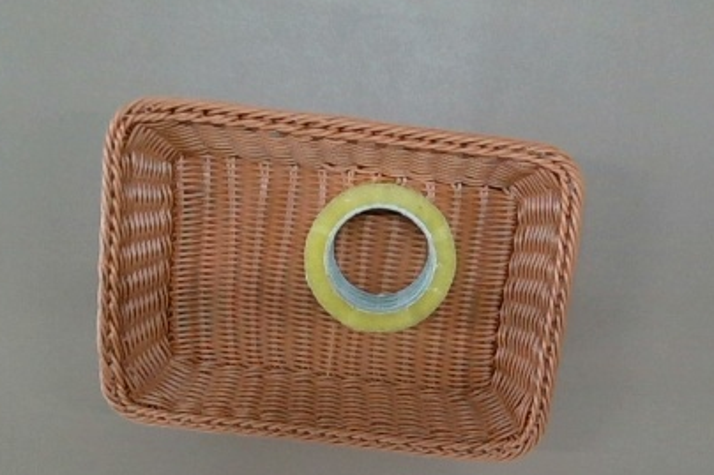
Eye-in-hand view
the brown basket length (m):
0.343
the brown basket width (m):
0.241
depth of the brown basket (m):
0.570
